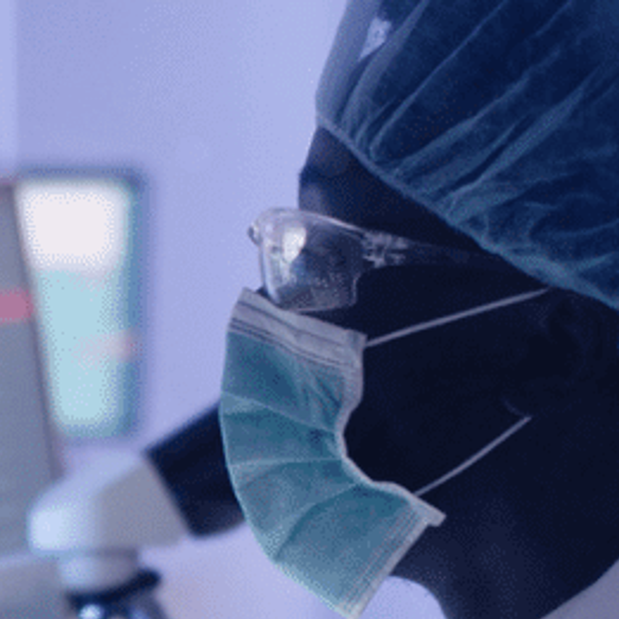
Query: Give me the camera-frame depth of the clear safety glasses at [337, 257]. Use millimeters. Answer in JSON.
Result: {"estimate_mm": 1096}
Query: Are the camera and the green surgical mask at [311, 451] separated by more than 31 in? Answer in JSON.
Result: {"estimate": true}
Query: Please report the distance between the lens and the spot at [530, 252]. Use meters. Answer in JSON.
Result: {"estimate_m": 1.053}
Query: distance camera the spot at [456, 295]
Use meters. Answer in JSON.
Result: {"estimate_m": 1.087}
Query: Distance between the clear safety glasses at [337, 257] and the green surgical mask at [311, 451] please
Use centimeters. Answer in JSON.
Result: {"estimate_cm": 9.9}
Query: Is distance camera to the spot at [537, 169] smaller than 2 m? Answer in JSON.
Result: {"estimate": true}
